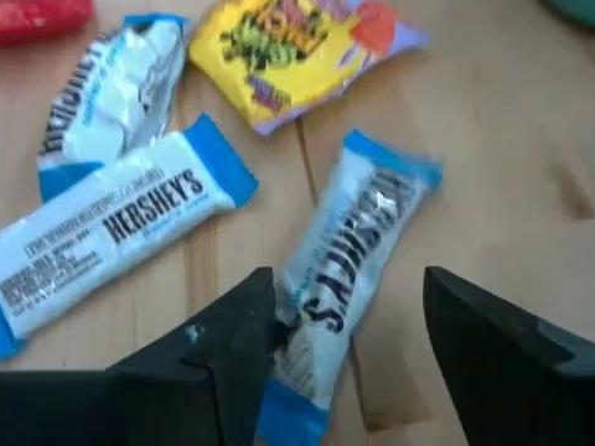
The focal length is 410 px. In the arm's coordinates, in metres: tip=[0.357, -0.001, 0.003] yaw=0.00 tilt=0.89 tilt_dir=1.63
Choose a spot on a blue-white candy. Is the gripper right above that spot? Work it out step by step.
Blue-white candy: pixel (360, 242)
Spot straight below the gripper: (361, 290)
Gap right in the picture ≈ 0.000 m
Gap up in the picture ≈ 0.012 m
Picture right, in the arm's axes = (cos(yaw), sin(yaw)) = (cos(0.00), sin(0.00)) = (1.000, 0.000)
Picture up, in the arm's axes = (-sin(yaw), cos(yaw)) = (0.000, 1.000)
Move = gap right × picture right + gap up × picture up = 0.000 × (1.000, 0.000) + 0.012 × (0.000, 1.000) = (0.000, 0.012) m
Goal = tip + move = (0.357, -0.001) + (0.000, 0.012) = (0.357, 0.011) m
Length of the move = √(0.000² + 0.012²) = 0.012 m
Lined up (within 0.02 m)? 0.012 < 0.02, so yes
